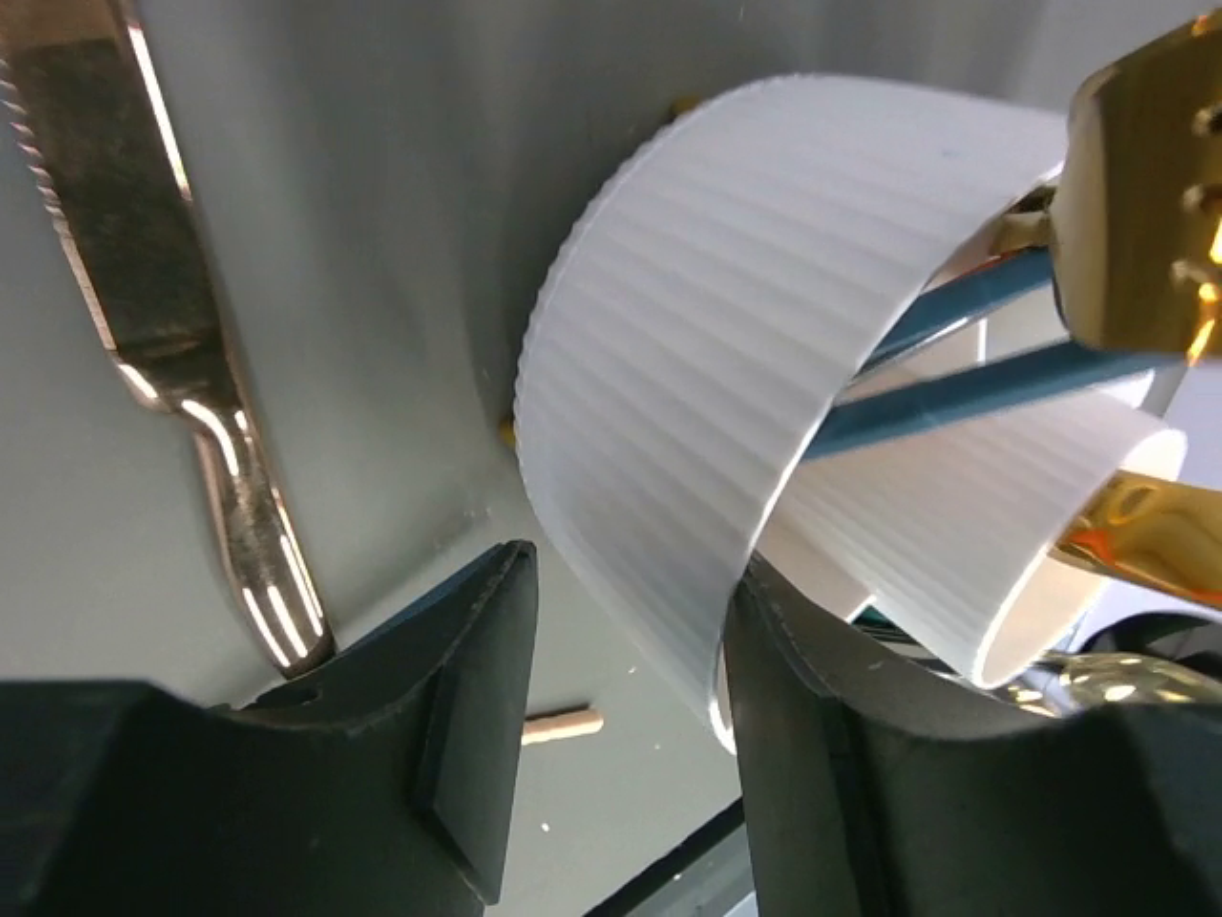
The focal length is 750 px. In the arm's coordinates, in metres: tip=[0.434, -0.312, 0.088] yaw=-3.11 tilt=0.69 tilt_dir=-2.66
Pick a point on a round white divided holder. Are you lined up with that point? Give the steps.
Round white divided holder: at (736, 272)
Going straight down, the gripper lands at: (576, 512)
Gap right in the image ≈ 0.018 m
Gap up in the image ≈ 0.056 m
Image right, in the arm's axes = (cos(yaw), sin(yaw)) = (cos(-3.11), sin(-3.11)) = (-1.000, -0.032)
Image up, in the arm's axes = (-sin(yaw), cos(yaw)) = (0.032, -1.000)
Move = gap right × image right + gap up × image up = 0.018 × (-1.000, -0.032) + 0.056 × (0.032, -1.000) = (-0.016, -0.057) m
New position = tip + move = (0.434, -0.312) + (-0.016, -0.057) = (0.418, -0.369) m
Length of the move = √((-0.016)² + (-0.057)²) = 0.059 m
Lined up (within 0.02 m)? 0.059 ≥ 0.02, so no
